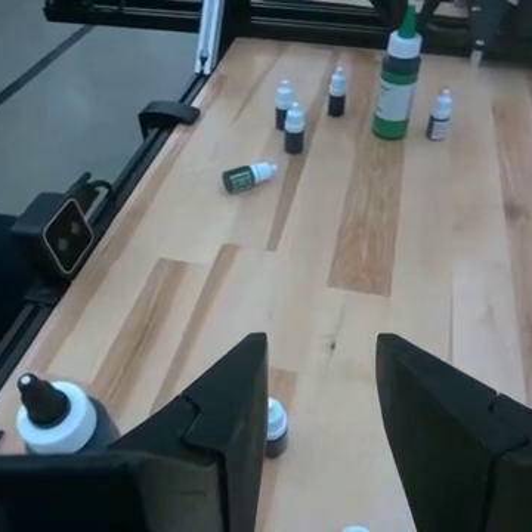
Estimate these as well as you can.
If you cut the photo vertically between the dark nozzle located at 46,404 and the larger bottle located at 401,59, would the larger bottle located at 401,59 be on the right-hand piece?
Yes.
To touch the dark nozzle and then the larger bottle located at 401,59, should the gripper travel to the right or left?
Right.
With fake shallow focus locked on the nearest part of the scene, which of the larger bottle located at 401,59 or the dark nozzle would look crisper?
The dark nozzle.
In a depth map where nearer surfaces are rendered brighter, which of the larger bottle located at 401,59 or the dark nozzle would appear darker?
The larger bottle.
